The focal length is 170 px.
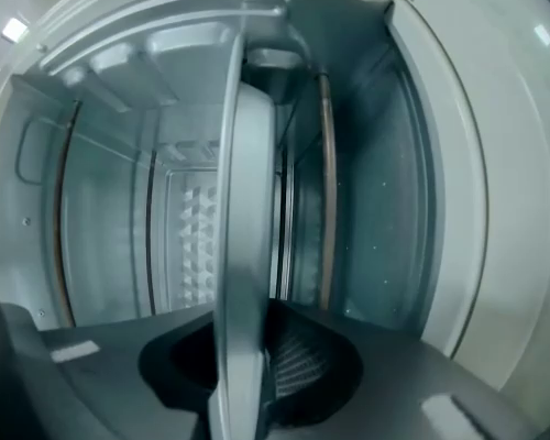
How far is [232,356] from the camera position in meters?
0.075

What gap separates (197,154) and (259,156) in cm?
15.8

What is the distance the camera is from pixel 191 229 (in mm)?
248

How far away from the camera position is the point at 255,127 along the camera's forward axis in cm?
7.3

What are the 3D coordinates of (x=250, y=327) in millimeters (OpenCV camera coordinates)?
(-12, 58, 80)

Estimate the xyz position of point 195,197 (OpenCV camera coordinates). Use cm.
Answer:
(-12.8, -3.7, 24.8)

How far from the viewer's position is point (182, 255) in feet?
0.802

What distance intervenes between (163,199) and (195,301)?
18.2 centimetres

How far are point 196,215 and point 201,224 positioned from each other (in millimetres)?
19

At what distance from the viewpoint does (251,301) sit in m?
0.079

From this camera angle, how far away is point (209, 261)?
0.834ft

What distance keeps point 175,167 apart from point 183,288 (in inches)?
8.02

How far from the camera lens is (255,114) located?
0.239 feet

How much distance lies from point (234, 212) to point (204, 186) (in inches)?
8.12

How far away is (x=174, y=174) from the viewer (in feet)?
0.780

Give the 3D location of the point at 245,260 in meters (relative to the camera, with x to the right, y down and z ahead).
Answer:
(-0.013, 0.019, 0.075)

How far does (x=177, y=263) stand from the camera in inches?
9.54
